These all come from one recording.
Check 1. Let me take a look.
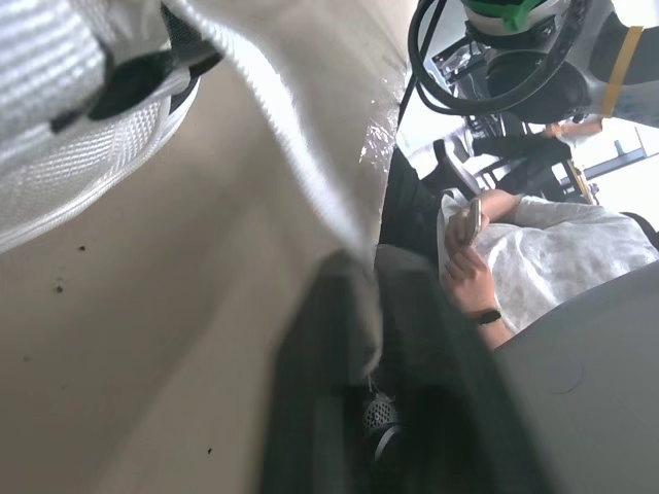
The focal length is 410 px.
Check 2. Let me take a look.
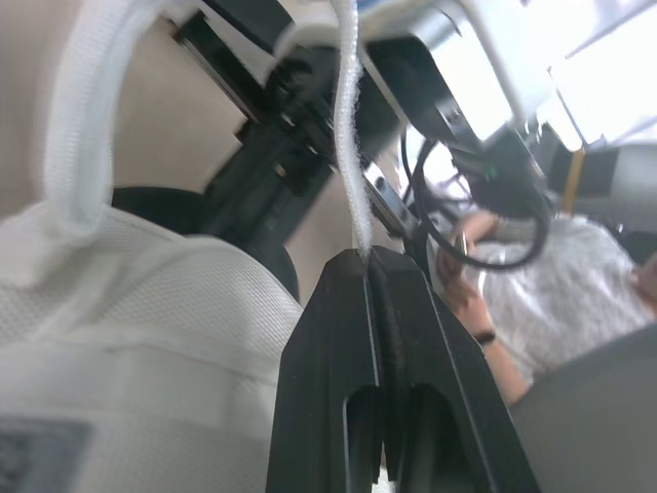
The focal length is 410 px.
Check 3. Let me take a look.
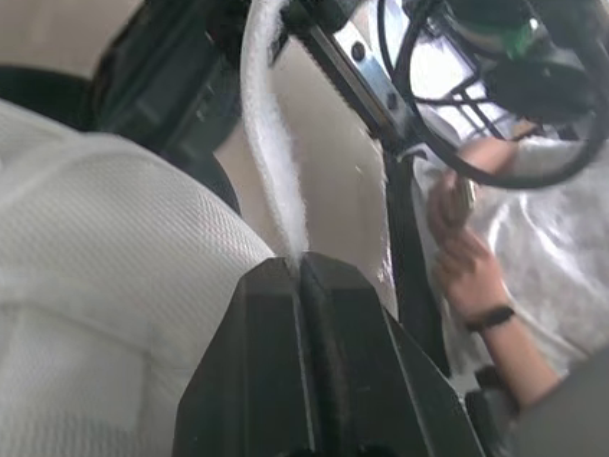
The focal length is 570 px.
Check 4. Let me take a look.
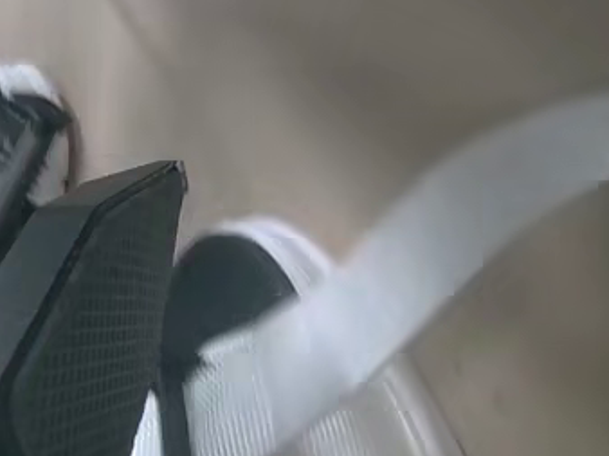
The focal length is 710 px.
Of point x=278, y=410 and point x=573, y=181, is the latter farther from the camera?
No
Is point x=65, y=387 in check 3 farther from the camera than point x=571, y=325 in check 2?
No
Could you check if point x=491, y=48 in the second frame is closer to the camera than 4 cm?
No
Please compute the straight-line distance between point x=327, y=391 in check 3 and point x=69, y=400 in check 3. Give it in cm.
3.7
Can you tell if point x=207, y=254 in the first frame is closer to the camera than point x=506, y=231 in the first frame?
Yes
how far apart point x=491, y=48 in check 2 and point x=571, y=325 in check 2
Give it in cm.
89.9
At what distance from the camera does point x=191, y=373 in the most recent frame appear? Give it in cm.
13.8
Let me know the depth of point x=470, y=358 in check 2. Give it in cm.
6.1
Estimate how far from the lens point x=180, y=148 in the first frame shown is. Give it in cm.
13.1
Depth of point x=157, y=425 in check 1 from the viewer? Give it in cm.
9.4
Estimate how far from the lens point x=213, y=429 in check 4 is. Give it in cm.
13.1
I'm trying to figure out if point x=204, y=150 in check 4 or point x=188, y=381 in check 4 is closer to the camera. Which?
point x=188, y=381 in check 4
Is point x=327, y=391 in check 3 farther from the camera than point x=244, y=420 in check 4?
No
